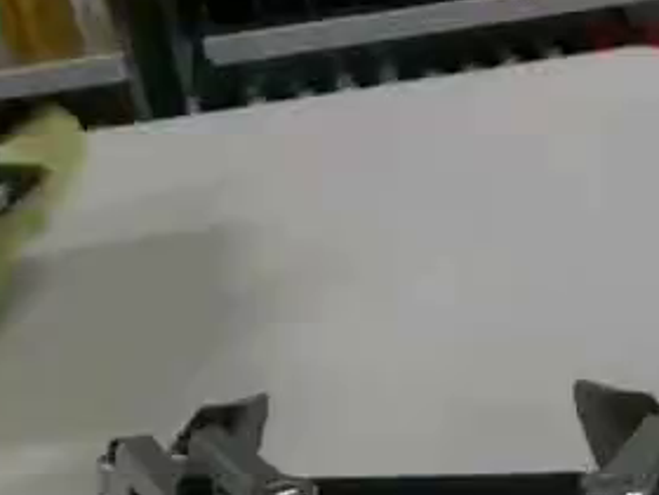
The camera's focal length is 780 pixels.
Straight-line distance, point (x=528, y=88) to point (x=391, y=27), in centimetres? 54.6cm
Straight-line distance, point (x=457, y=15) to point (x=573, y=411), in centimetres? 91.6cm
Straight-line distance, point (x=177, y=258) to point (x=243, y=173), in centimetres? 11.1cm
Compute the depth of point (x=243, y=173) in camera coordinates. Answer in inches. 21.7in
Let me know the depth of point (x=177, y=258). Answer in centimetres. 46.0cm
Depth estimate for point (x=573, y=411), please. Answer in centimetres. 30.5cm
